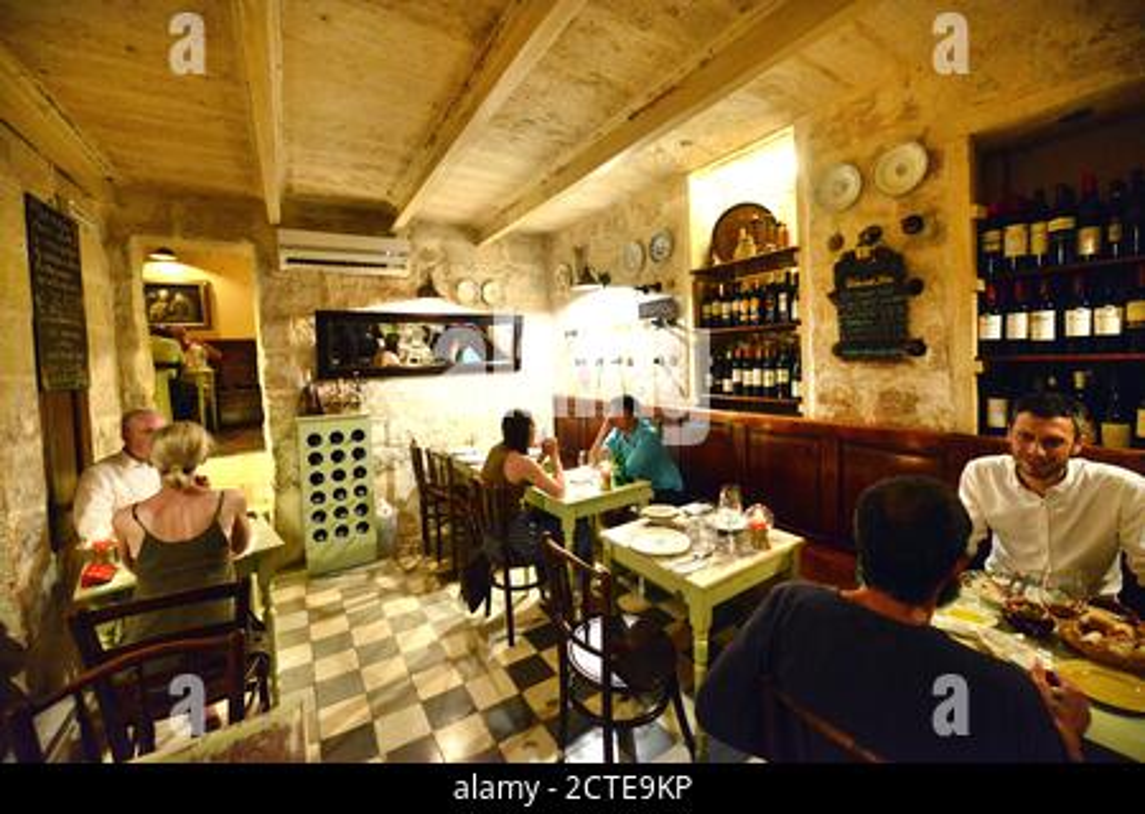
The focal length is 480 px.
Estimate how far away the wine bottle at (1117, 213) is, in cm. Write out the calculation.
Edges: (1116, 179), (1115, 257)
Actual size ≈ 37.6 cm
Size in pixels = √((1116 − 1115)² + (257 − 179)²) = 78 px
Depth = focal length × actual size / size in pixels = 480 × 37.6 / 78 = 231.4 cm
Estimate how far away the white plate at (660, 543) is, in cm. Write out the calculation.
Edges: (629, 541), (691, 544)
Actual size ≈ 32.9 cm
Size in pixels = √((691 − 629)² + (544 − 541)²) = 62 px
Depth = focal length × actual size / size in pixels = 480 × 32.9 / 62 = 254.7 cm
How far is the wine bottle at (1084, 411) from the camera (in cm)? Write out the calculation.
Edges: (1080, 369), (1089, 444)
Actual size ≈ 40.1 cm
Size in pixels = √((1089 − 1080)² + (444 − 369)²) = 76 px
Depth = focal length × actual size / size in pixels = 480 × 40.1 / 76 = 253.3 cm
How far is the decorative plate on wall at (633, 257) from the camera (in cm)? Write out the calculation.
Edges: (633, 240), (633, 275)
Actual size ≈ 36.6 cm
Size in pixels = 275 − 240 = 35 px
Depth = focal length × actual size / size in pixels = 480 × 36.6 / 35 = 501.9 cm
